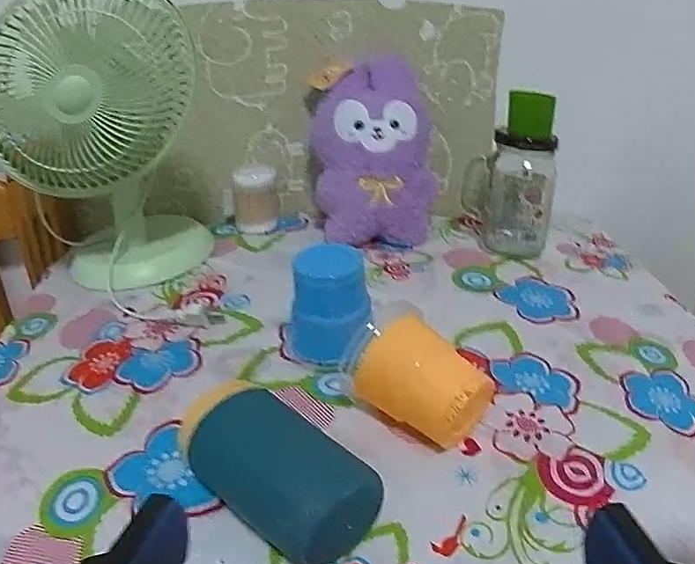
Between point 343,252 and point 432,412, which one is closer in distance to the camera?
point 432,412

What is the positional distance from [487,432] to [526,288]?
23.0cm

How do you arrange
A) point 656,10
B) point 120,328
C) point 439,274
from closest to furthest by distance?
point 120,328
point 439,274
point 656,10

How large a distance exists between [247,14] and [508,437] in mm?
546

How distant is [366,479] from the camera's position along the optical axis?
256 mm

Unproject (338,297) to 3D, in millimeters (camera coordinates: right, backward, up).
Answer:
(-6, -388, -11)

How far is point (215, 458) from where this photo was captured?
271 millimetres

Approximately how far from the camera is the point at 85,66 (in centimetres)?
40.1

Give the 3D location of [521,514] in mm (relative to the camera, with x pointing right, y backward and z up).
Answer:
(101, -283, -134)

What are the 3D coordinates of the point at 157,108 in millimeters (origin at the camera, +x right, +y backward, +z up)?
(-170, -449, 159)

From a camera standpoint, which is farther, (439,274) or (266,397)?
(439,274)

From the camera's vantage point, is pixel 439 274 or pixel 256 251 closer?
pixel 439 274

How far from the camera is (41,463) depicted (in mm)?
316

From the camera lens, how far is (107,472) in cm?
31.4

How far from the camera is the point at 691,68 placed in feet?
2.118

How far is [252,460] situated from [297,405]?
11.3cm

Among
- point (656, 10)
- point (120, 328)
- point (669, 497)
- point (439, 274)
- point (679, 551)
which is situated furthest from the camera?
point (656, 10)

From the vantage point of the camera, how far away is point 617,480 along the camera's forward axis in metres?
0.299

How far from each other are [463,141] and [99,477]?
22.74 inches

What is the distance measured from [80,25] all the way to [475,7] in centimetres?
45.6

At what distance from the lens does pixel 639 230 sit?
759mm

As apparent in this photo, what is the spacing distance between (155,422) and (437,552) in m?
0.214

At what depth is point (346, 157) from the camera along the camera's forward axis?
23.36 inches
